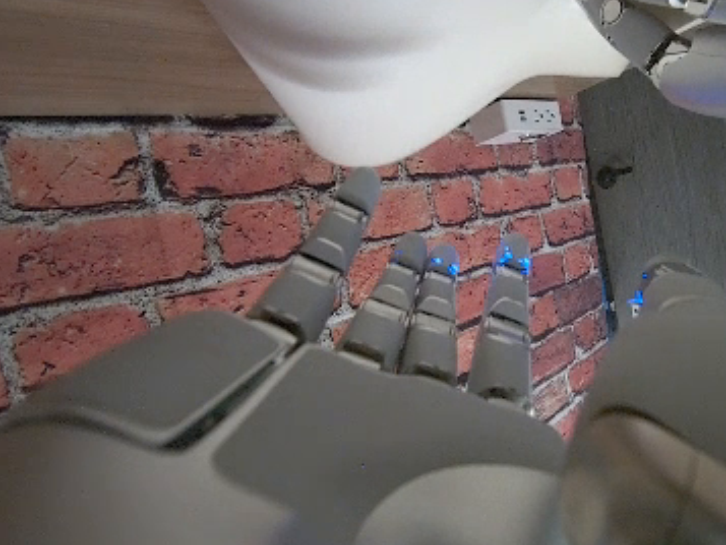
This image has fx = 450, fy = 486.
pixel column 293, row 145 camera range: 54.4 cm
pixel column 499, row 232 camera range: 70.3 cm
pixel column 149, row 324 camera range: 46.5 cm
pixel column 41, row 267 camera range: 43.6 cm
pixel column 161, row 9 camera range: 31.6 cm
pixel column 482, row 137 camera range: 65.2 cm
